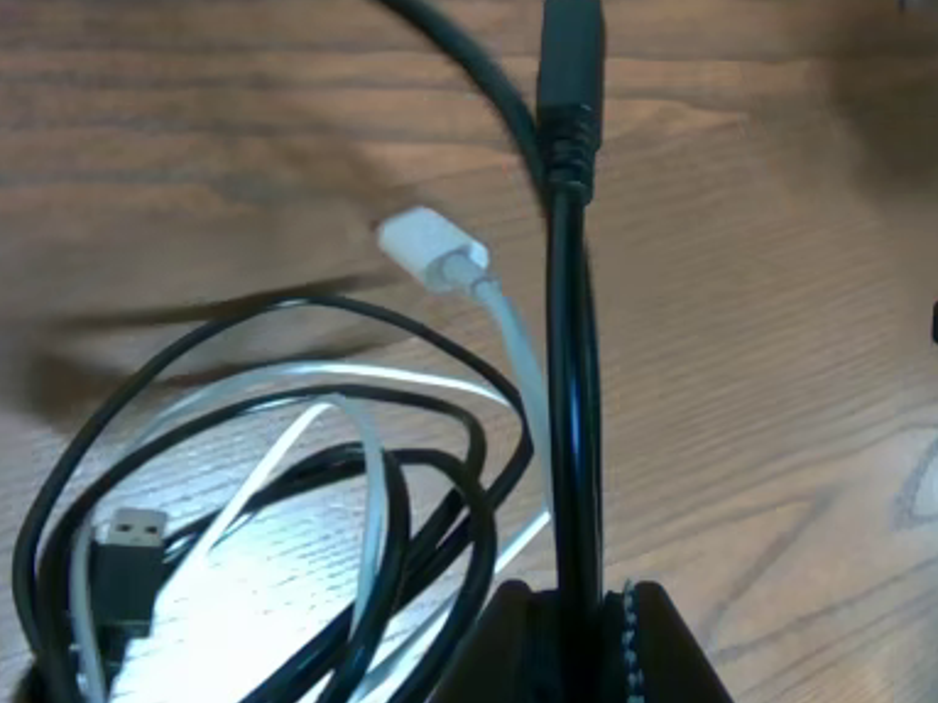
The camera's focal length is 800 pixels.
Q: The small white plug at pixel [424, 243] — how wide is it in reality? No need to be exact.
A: approximately 2 cm
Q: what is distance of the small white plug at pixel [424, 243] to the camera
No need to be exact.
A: approximately 27 cm
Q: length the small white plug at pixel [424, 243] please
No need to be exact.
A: approximately 3 cm
